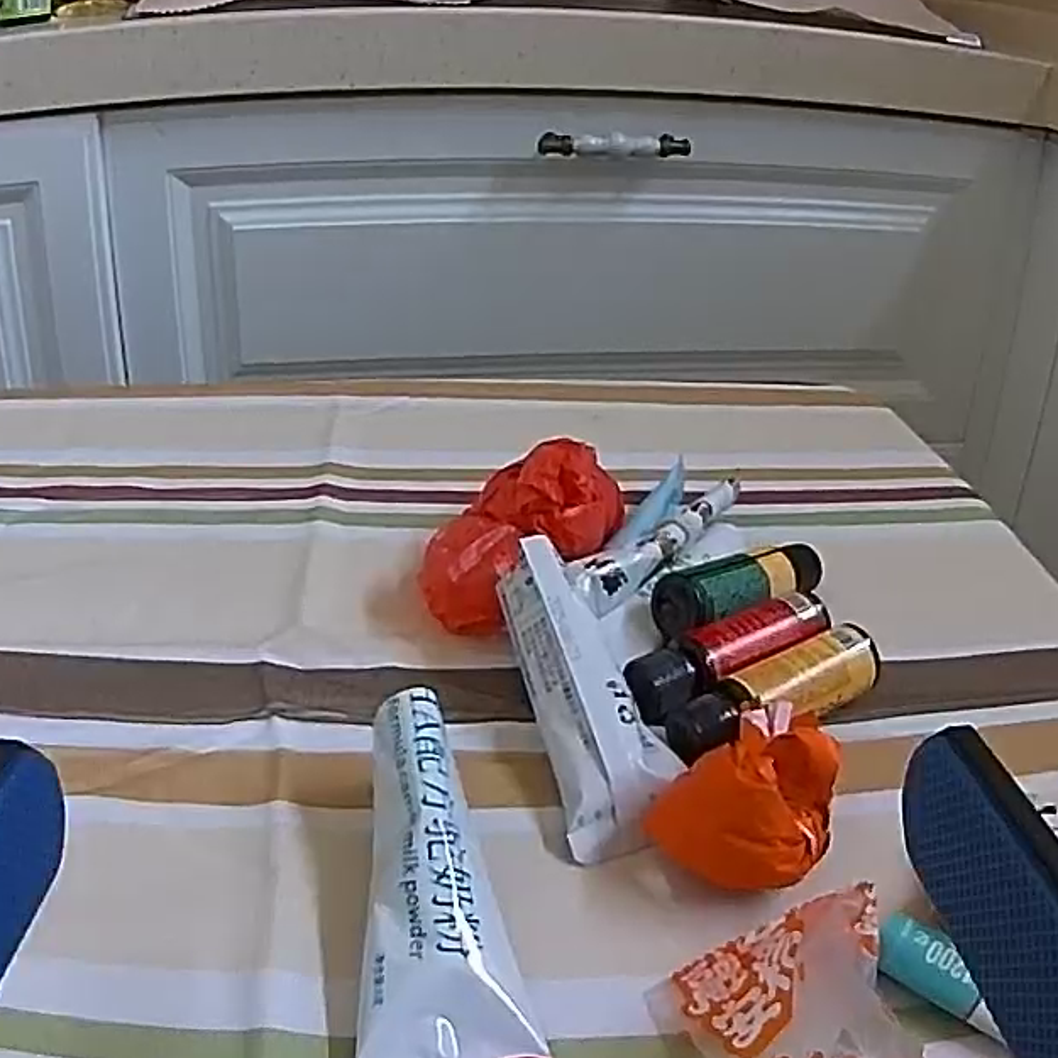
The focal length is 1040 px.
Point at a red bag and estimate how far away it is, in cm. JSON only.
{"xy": [562, 496], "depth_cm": 35.6}
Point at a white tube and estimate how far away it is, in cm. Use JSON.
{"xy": [440, 979], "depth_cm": 20.4}
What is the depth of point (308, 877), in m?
0.25
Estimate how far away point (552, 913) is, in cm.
24.0
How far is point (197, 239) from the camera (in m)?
0.77
